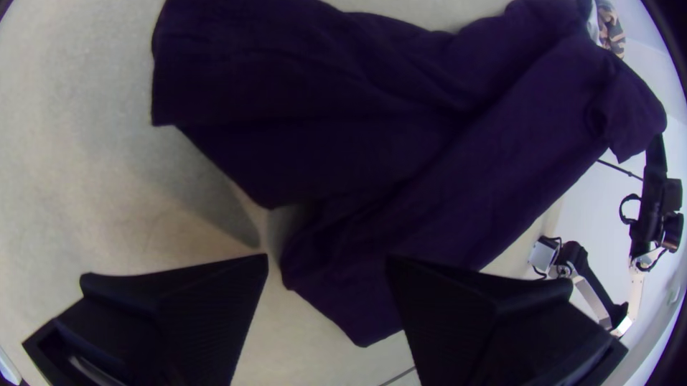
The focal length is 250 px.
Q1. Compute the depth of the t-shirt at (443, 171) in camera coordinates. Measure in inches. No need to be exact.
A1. Around 5 inches.

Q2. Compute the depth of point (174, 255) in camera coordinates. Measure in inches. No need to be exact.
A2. Around 4 inches.

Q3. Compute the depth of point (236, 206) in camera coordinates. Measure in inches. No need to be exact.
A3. Around 4 inches.

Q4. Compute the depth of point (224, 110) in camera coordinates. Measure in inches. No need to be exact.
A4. Around 3 inches.

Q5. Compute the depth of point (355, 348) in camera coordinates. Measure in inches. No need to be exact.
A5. Around 7 inches.

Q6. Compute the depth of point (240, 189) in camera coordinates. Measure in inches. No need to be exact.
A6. Around 4 inches.

